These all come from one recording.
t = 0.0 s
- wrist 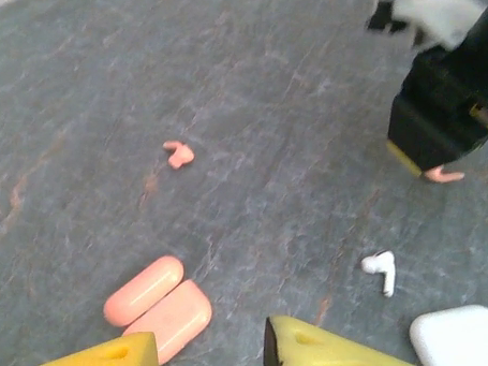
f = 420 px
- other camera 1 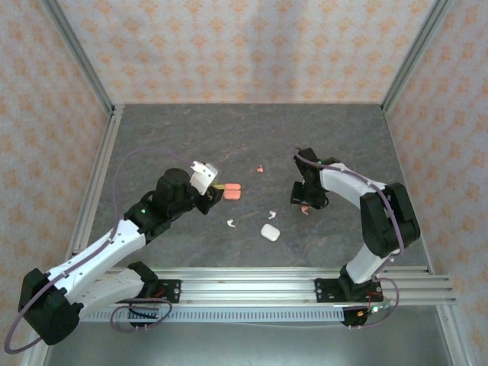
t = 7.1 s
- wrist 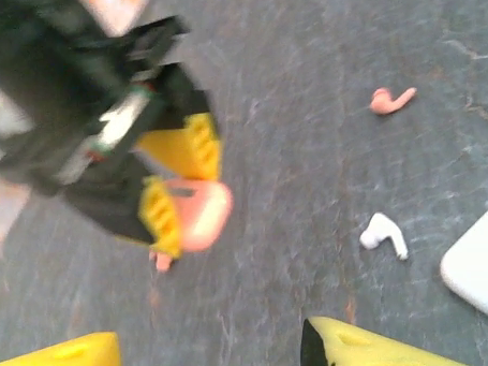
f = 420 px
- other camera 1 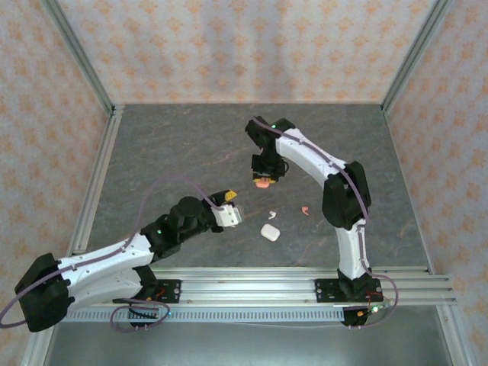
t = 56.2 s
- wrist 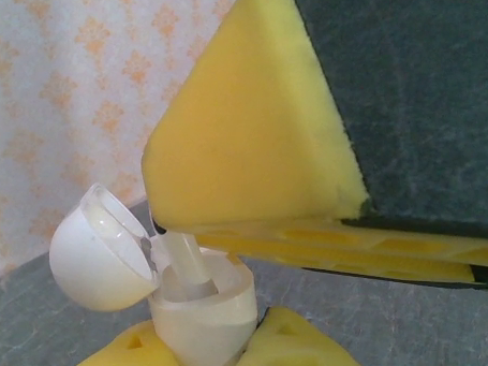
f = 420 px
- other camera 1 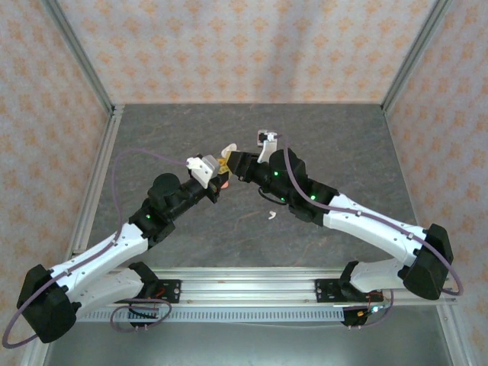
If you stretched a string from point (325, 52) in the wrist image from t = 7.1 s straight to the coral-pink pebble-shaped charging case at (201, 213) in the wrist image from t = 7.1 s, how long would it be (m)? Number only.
0.252
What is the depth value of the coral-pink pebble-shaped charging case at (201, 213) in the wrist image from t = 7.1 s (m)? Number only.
0.235
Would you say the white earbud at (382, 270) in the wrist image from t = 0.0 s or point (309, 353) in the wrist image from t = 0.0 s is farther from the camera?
white earbud at (382, 270) in the wrist image from t = 0.0 s
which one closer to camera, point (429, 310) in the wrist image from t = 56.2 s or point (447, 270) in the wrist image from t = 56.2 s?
point (447, 270) in the wrist image from t = 56.2 s
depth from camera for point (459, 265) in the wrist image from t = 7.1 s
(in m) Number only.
0.229
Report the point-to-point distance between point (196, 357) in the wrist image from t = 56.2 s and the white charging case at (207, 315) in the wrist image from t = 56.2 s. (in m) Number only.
0.009
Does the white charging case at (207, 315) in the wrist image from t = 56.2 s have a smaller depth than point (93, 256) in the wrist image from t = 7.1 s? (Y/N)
Y
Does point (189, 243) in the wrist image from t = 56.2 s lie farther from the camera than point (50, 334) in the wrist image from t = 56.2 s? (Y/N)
N
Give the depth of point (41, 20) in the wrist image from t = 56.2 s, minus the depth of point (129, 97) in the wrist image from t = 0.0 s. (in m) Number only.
0.126
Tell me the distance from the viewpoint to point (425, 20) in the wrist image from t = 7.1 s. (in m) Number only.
0.369
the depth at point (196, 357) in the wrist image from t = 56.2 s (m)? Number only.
0.075
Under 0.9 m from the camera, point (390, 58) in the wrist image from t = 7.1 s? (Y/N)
Y
